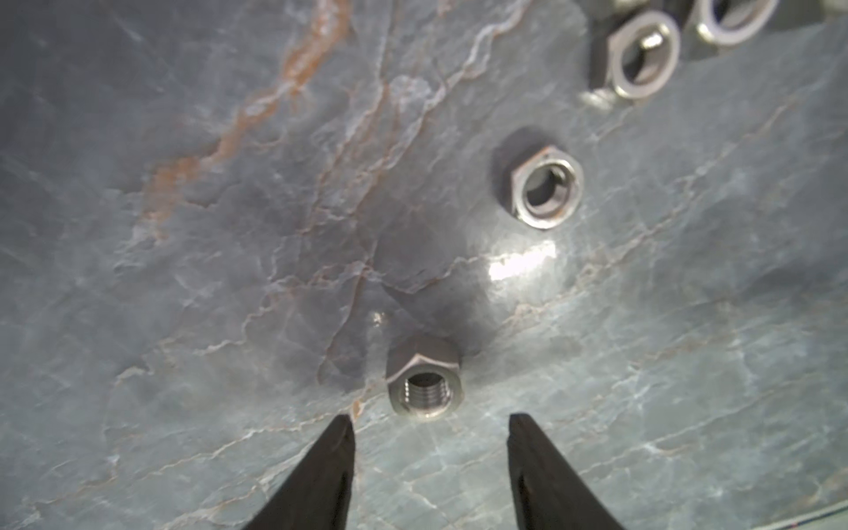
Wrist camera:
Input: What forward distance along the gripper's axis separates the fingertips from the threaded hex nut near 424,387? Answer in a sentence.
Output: Along where the gripper points, the separation between its tips and the threaded hex nut near 424,387 is 0.014 metres.
